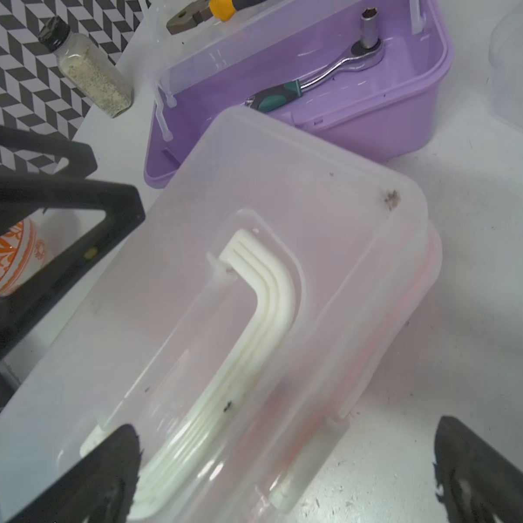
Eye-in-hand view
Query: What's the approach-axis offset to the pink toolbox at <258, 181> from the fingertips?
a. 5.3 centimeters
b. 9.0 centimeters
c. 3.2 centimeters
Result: b
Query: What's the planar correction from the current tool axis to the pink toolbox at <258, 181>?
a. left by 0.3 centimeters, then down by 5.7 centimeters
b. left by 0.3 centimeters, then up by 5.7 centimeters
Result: b
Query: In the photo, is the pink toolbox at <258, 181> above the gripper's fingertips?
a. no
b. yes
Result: b
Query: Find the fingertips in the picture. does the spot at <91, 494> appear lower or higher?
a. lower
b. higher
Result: a
